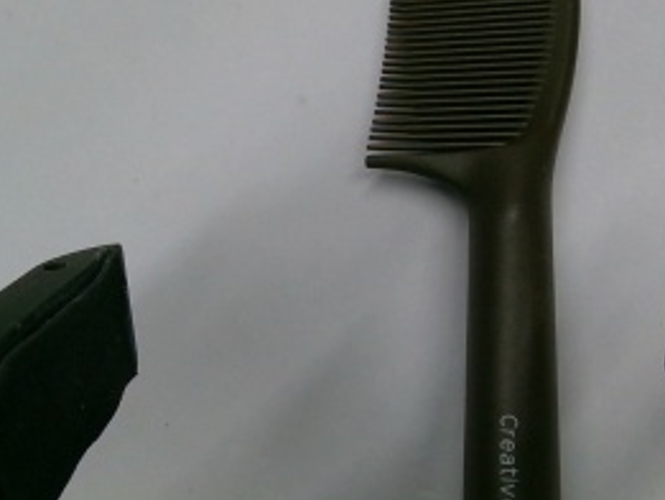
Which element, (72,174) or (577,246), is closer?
(577,246)

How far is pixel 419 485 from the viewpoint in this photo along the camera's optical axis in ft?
0.391

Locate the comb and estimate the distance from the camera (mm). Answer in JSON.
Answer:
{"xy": [505, 197], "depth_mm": 125}

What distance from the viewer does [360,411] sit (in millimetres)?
126

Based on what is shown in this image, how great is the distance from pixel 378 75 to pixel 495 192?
0.051 m

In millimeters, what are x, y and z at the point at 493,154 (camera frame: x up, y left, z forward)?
(23, -39, 131)

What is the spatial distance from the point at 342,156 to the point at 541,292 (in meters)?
0.062

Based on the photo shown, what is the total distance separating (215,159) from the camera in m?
0.154

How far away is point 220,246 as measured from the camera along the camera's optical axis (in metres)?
0.145

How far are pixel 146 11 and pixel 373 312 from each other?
11.8cm

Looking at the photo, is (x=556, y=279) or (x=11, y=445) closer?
(x=11, y=445)

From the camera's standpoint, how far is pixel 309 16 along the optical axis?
164mm

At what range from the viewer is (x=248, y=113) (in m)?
0.157

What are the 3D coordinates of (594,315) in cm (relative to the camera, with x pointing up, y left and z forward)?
(-1.5, -6.1, 12.5)

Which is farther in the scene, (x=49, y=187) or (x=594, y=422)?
(x=49, y=187)

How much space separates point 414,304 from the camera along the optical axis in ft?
0.434

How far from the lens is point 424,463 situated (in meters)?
0.121
